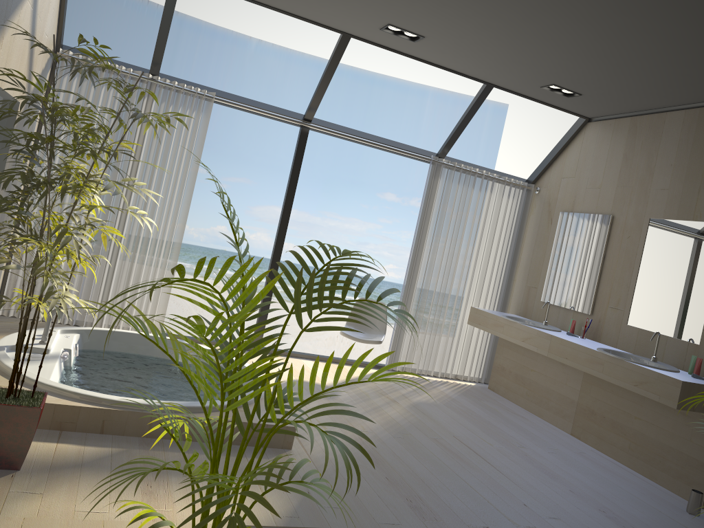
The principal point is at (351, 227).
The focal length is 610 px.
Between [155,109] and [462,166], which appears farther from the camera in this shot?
[462,166]

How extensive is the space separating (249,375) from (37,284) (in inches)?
150

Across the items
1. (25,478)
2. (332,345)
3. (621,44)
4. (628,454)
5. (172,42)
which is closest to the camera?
(25,478)

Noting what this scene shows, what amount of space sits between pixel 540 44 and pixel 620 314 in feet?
7.43

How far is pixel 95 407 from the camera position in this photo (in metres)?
2.92

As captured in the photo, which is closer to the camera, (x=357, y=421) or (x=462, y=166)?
(x=357, y=421)

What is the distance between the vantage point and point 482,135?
1629cm

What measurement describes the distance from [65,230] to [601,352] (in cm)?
358

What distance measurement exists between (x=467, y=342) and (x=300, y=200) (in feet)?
33.8

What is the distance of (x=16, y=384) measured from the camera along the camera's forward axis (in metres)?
2.45

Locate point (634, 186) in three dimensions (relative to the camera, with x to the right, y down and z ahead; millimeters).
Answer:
(2342, -339, 5051)

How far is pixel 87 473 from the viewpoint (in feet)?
8.27

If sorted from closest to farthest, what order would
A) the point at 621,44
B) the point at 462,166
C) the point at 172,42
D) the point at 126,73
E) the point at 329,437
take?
the point at 329,437 → the point at 621,44 → the point at 126,73 → the point at 462,166 → the point at 172,42

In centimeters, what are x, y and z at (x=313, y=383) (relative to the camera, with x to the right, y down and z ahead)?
(-10, 43, 166)

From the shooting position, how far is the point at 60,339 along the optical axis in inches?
156

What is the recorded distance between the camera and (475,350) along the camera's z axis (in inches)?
238

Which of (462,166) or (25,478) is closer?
(25,478)

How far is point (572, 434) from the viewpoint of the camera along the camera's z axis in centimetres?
493

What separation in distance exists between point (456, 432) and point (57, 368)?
264 cm

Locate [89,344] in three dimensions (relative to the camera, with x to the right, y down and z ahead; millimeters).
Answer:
(-1839, 818, 4268)

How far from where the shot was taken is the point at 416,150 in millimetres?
5839

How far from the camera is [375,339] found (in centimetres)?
507

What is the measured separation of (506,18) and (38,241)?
3.00m
